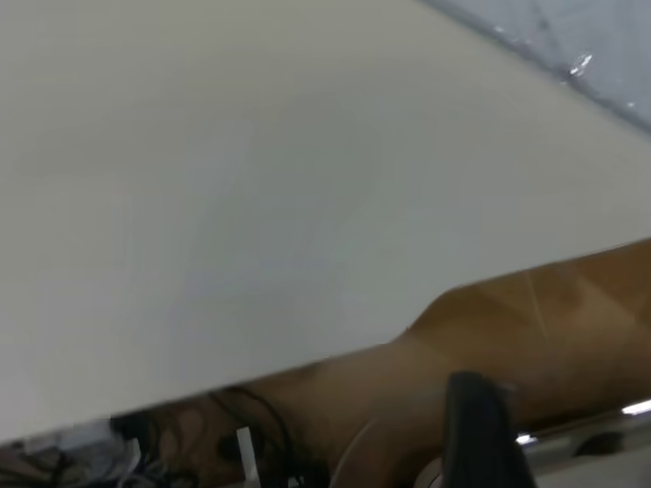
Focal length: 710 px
Any idea how far the surface at (407,428) is from the bag at (613,20) in cm?
Answer: About 90.2cm apart.
what depth is the bag at (613,20) at
I need it in cm.
Answer: I'd say 49.5cm.
Can you see whether the surface at (115,432) or the surface at (128,27) is farther from the camera?
Answer: The surface at (115,432) is further away.
Give me the range from the camera to the surface at (201,444). I need it in cm.
Answer: Depth: 123.4cm.
What's the distance to the surface at (407,428) from the camera position in cm?
Answer: About 125.6cm.
From the surface at (115,432), how far is the surface at (128,27) in cm?
Answer: Looks like 90.7cm.
How far is the surface at (201,444) located from the surface at (632,474) in cm?
Answer: Approximately 74.8cm.
So is the surface at (635,188) further from the camera than 30cm, would you say? (yes/no)
Answer: Yes.
